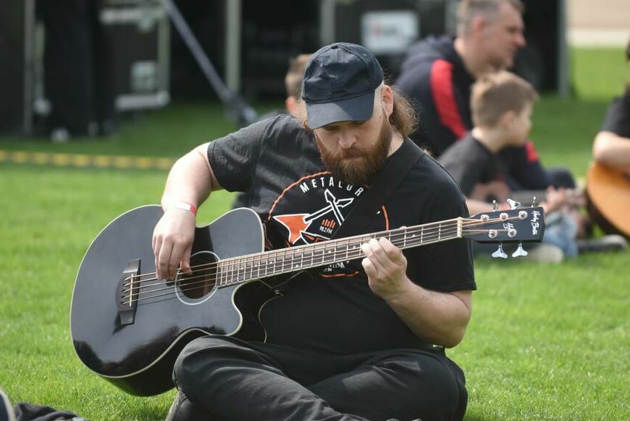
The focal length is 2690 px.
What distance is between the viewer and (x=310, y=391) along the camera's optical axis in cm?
879

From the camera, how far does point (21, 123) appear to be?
23.1m

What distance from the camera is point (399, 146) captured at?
9.02 metres

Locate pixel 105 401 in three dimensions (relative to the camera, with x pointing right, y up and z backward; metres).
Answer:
(-0.76, -0.69, -9.79)

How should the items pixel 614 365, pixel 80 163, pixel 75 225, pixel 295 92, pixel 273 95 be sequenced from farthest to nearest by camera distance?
pixel 273 95, pixel 80 163, pixel 75 225, pixel 295 92, pixel 614 365

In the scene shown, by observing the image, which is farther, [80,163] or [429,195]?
[80,163]

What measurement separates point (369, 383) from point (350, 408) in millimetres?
114

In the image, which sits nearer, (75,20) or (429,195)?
(429,195)

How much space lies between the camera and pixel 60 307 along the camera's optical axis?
12.6 metres

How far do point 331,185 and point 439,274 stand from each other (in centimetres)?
58

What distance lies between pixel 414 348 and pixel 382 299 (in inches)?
9.1

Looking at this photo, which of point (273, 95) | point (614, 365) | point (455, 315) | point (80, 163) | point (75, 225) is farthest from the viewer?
point (273, 95)

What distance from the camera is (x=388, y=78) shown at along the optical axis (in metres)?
9.95

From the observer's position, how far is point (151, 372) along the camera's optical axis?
9120 millimetres

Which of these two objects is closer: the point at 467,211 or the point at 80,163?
the point at 467,211

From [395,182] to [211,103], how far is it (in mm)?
20314

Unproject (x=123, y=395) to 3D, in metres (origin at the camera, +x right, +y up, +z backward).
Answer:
(-0.71, -0.69, -10.00)

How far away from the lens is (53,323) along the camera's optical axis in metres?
12.0

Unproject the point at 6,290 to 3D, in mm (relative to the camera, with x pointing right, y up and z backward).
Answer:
(-1502, -388, -13076)

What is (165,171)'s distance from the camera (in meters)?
20.0

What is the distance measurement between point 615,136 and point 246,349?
7.46 meters

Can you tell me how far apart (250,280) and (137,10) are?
52.7ft

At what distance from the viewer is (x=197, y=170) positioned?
31.6 feet
